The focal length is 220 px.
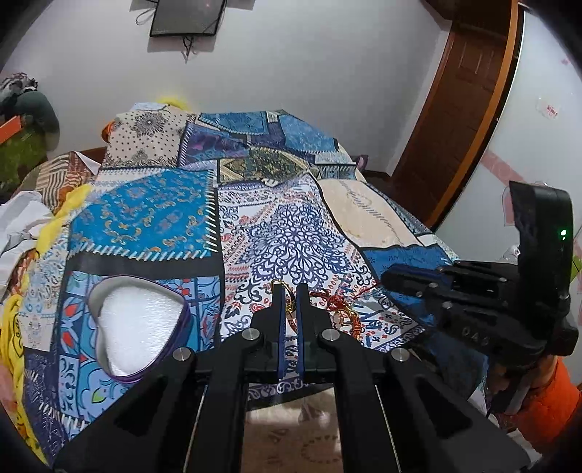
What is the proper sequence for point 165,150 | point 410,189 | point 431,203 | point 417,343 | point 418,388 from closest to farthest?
point 418,388 → point 417,343 → point 165,150 → point 431,203 → point 410,189

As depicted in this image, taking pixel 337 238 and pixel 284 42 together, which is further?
pixel 284 42

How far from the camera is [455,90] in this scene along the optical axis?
4.065ft

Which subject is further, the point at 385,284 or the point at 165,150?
the point at 165,150

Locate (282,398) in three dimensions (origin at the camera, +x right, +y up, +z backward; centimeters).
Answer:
(-0.6, -10.6, -11.5)

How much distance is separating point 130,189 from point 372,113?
6.364 ft

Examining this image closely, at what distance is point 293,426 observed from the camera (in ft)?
0.330

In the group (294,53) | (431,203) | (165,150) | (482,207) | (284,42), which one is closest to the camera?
(165,150)

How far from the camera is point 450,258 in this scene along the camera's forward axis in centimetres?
32.9

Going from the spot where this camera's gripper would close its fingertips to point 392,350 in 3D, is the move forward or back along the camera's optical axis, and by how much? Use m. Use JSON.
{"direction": "back", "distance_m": 0.064}

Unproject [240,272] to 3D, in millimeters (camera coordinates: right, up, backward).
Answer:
(-51, -38, -219)

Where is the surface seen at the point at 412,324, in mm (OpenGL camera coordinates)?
(112, -83, -174)

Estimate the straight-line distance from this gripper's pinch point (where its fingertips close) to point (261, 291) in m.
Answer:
0.066

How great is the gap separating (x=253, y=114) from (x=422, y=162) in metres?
1.678

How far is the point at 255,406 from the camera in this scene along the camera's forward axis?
109 mm

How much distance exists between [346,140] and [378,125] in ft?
1.188

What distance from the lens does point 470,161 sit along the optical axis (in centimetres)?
87.6

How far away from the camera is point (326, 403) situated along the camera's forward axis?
0.375 ft

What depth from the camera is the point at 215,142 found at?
1.981ft

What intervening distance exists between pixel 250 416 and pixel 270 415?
0.013 meters

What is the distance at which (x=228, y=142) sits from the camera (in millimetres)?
627

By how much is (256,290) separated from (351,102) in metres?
1.809

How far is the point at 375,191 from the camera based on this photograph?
18.23 inches

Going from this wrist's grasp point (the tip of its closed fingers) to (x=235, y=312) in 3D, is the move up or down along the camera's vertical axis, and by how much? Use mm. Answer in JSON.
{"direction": "down", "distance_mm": 29}

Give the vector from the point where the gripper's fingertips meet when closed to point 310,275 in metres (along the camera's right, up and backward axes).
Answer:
(0.019, -0.006, -0.086)

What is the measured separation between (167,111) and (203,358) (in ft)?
2.336

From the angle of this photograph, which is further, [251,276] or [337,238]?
[337,238]
